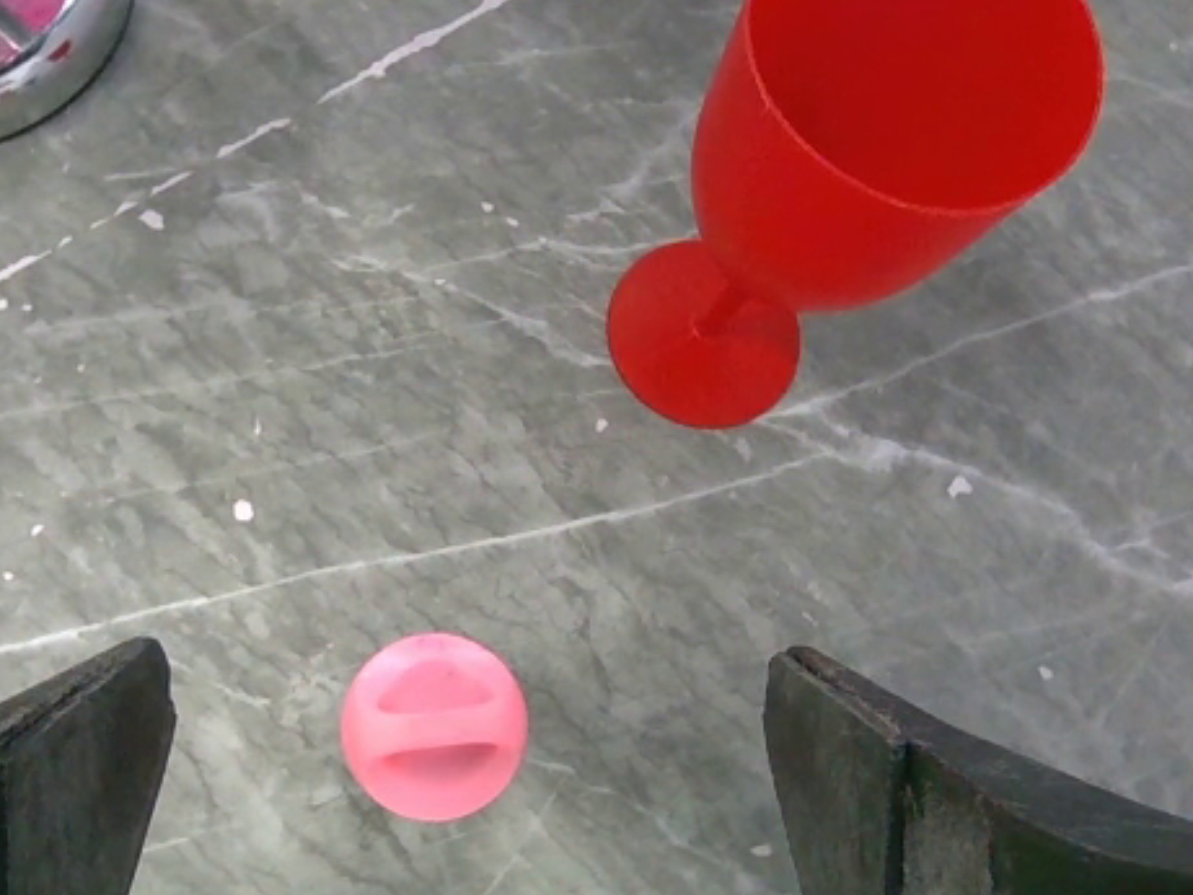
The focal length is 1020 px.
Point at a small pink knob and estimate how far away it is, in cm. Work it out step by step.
Pixel: (430, 710)
Edges: (434, 635), (434, 821)
Size in pixels = 821 - 635 = 186 px
Actual size: about 4.1 cm
Depth = focal length * actual size / size in pixels = 1020 * 4.1 / 186 = 22.5 cm
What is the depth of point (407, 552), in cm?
35.5
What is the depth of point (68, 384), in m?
0.350
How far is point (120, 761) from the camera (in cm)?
12.8
